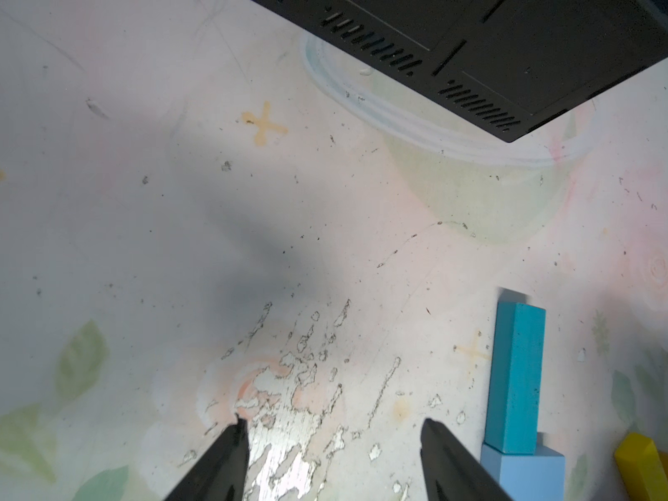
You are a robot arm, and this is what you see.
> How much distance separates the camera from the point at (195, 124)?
About 14.3 centimetres from the camera.
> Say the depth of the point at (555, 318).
21.1 centimetres.
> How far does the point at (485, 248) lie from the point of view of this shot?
19.5 centimetres.
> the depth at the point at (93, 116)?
It's 13.0 centimetres away.
